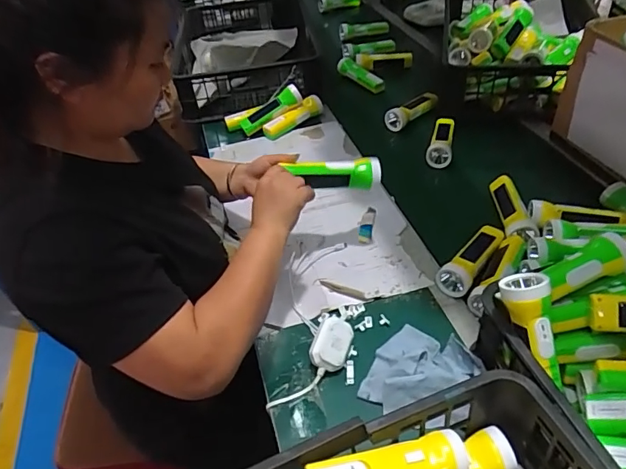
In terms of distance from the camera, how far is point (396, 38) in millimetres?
1619

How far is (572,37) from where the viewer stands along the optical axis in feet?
3.831

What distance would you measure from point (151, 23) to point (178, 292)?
317 millimetres

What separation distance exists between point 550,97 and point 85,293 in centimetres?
109.7

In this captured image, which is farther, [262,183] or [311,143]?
[311,143]

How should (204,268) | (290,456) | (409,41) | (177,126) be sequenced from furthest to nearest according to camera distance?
(409,41), (177,126), (204,268), (290,456)

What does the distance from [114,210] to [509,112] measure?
101.9 cm

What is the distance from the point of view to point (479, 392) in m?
0.531

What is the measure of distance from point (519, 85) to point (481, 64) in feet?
0.361

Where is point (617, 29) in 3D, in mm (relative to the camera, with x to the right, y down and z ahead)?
(567, -382, 889)

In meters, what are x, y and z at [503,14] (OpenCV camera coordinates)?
(0.506, -0.583, 1.266)

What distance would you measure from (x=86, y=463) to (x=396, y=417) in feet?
2.323

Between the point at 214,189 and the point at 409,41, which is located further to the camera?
the point at 409,41

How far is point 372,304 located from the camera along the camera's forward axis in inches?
31.43

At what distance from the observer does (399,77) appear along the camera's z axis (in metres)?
1.439

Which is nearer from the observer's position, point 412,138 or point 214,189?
point 214,189

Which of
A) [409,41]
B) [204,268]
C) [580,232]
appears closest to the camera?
[204,268]

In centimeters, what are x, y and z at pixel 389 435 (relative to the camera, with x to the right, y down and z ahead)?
(8.2, 21.6, 51.2)

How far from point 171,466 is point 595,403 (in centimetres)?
71.8

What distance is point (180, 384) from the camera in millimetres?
561

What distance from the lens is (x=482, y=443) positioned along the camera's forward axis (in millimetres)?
558

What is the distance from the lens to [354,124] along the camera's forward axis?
147.2 centimetres

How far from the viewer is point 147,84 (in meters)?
0.581
